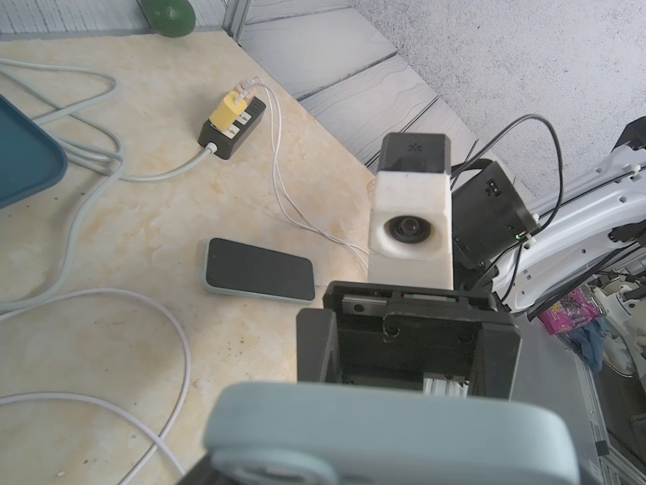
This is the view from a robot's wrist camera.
Measured from the camera, the point at (16, 418) is 0.276 m away.
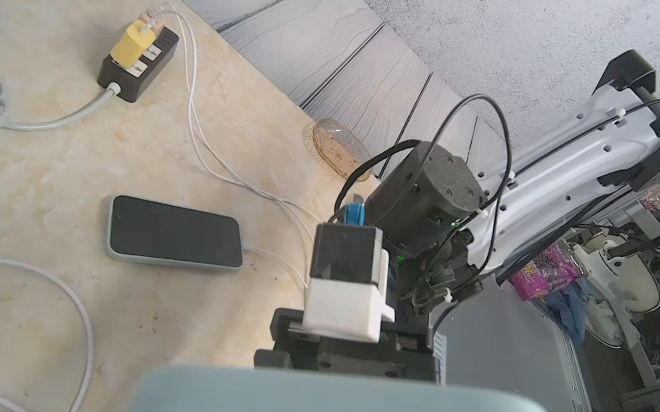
Measured from the camera, the point at (254, 29) is 0.730 m away.
